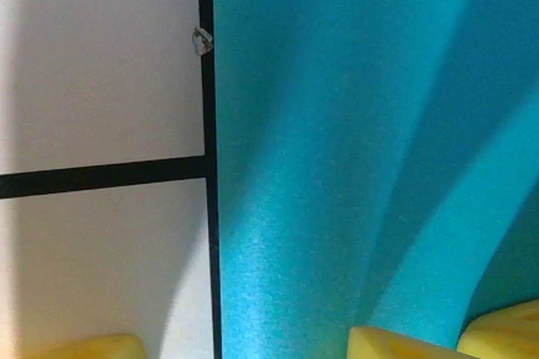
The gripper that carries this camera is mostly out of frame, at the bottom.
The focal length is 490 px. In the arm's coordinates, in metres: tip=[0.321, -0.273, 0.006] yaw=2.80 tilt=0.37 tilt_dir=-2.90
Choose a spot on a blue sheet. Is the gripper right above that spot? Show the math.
Blue sheet: pixel (422, 28)
Spot straight below the gripper: (235, 346)
Offset right in the image ≈ 0.035 m
Offset up in the image ≈ 0.060 m
Image right, in the arm's axes = (cos(yaw), sin(yaw)) = (cos(2.80), sin(2.80)) = (-0.942, 0.335)
Image up, in the arm's axes = (-sin(yaw), cos(yaw)) = (-0.335, -0.942)
Move = offset right * image right + offset up * image up = 0.035 * (-0.942, 0.335) + 0.060 * (-0.335, -0.942) = (-0.053, -0.045) m
Goal = tip + move = (0.321, -0.273) + (-0.053, -0.045) = (0.268, -0.318) m
Distance to move = sqrt((-0.053)^2 + (-0.045)^2) = 0.070 m
Lined up (within 0.02 m)? 0.070 >= 0.02, so no
